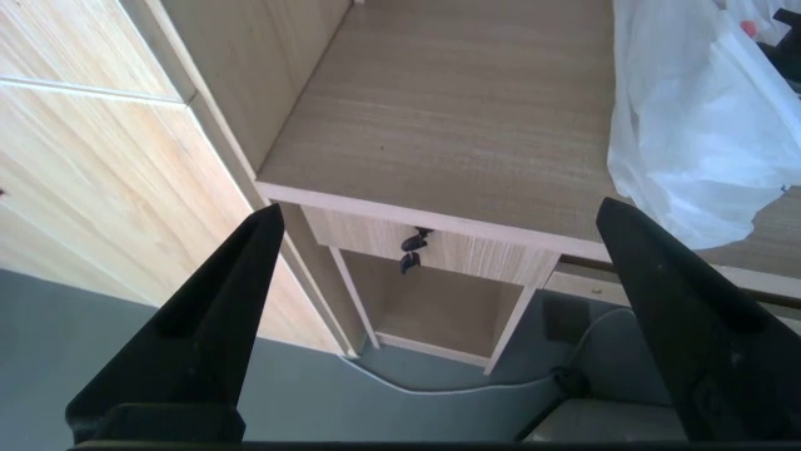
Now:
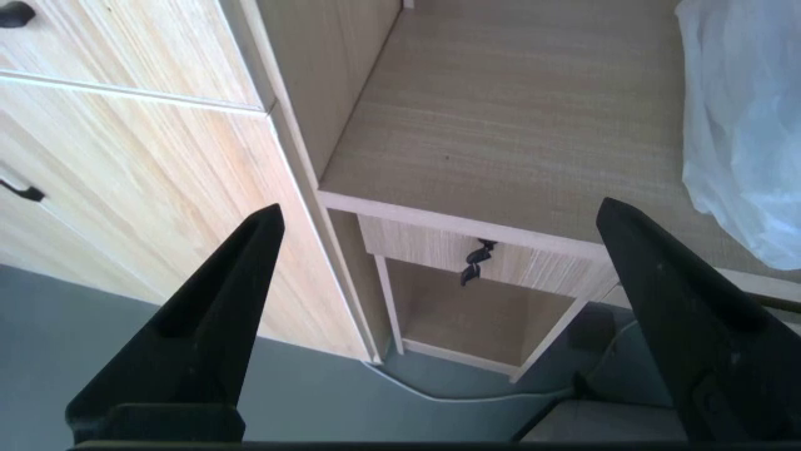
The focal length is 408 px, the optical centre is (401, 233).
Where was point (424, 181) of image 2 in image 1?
[358, 170]
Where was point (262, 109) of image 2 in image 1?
[180, 101]
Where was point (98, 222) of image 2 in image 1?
[59, 218]
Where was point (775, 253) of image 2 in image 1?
[683, 233]
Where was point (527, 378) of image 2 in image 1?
[500, 370]
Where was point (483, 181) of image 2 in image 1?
[416, 169]
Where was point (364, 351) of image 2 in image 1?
[336, 344]
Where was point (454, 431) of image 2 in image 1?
[429, 423]
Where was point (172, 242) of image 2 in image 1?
[132, 237]
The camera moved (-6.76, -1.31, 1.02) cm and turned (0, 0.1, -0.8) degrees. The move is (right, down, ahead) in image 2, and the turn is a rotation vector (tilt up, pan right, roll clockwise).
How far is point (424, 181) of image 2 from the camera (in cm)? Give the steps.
In image 1: (358, 170)
Lens distortion: small
Without the rotation = (358, 170) rotated by (0, -0.1, 0.8) degrees = (358, 169)
Disparity in x = 358 - 424 = -66 px
Pixels from centre = 358 - 401 = -43 px
Depth = (focal length * move right - pixels from centre * move ahead) / disparity = (408 * (-6.76) - (-43) * 1.02) / (-66) = (-2758.08 - (-43.86)) / (-66) = -2714.22 / (-66) = 41.1 cm
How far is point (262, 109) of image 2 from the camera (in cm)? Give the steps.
In image 1: (180, 101)
Lens distortion: small
Without the rotation = (180, 101) rotated by (0, -0.1, 0.8) degrees = (181, 98)
Disparity in x = 181 - 262 = -81 px
Pixels from centre = 181 - 401 = -220 px
Depth = (focal length * move right - pixels from centre * move ahead) / disparity = (408 * (-6.76) - (-220) * 1.02) / (-81) = (-2758.08 - (-224.4)) / (-81) = -2533.68 / (-81) = 31.3 cm
